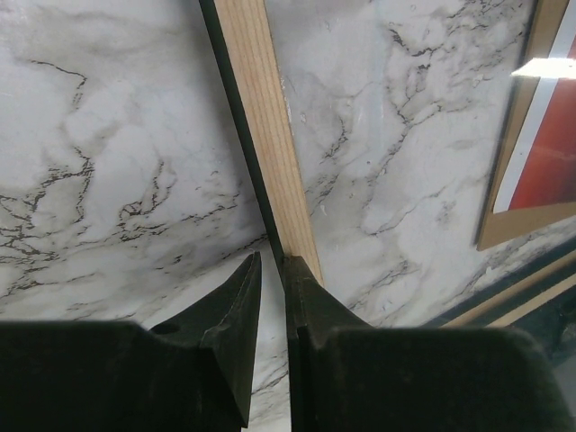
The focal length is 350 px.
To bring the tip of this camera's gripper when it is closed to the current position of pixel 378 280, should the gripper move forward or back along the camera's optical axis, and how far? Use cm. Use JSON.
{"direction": "forward", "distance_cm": 6.3}

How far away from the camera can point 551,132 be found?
0.696 feet

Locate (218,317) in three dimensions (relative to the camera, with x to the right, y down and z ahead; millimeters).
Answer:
(-17, 23, 83)

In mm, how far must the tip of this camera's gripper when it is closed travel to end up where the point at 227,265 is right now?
26

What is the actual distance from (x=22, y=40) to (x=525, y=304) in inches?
14.23

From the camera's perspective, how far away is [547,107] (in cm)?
20.1

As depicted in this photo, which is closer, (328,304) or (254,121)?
(328,304)

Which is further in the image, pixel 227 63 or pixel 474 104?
pixel 474 104

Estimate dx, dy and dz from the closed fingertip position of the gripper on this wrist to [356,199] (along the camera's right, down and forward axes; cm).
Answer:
(4.0, -2.9, 2.8)

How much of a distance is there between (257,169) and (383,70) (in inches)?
2.85

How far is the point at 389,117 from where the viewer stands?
164 millimetres

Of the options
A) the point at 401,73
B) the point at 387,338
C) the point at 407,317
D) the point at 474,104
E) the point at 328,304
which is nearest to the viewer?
the point at 387,338

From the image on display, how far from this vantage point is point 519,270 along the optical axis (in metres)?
0.282

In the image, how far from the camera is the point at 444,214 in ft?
0.694

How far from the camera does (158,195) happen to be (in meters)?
0.135

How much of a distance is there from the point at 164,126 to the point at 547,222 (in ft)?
0.899

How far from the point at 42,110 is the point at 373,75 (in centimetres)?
12.4

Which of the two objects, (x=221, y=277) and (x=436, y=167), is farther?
(x=436, y=167)

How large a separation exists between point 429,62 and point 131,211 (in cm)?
14.5

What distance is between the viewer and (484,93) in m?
0.183

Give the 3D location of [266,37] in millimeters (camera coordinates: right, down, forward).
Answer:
(-8, -60, 116)

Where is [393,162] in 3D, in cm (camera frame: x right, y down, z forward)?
(5.2, -2.9, 17.7)

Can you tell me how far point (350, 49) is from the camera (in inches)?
5.58

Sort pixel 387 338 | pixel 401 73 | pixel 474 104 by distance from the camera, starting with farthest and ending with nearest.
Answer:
pixel 474 104, pixel 401 73, pixel 387 338

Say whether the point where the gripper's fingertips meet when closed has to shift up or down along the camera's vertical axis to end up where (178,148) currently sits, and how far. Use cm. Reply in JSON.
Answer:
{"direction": "up", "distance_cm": 4.6}

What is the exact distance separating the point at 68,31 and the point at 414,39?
5.16 inches

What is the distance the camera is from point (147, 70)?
0.116m
